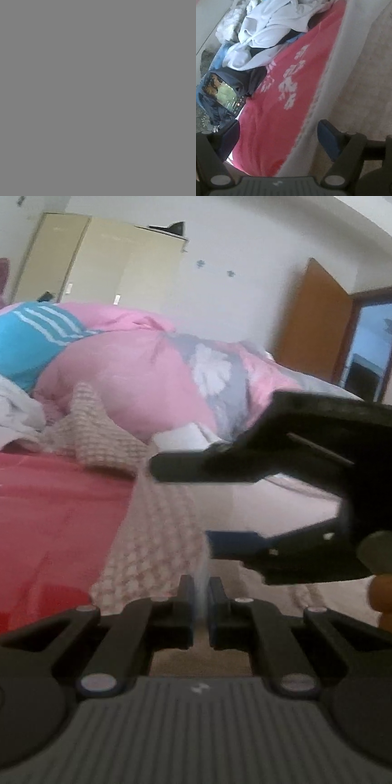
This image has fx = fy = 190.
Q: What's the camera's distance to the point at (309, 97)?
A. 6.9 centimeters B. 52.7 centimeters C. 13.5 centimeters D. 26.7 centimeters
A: D
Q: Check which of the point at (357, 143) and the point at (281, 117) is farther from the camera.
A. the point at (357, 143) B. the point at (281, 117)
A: B
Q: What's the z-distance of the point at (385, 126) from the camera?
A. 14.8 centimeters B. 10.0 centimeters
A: A
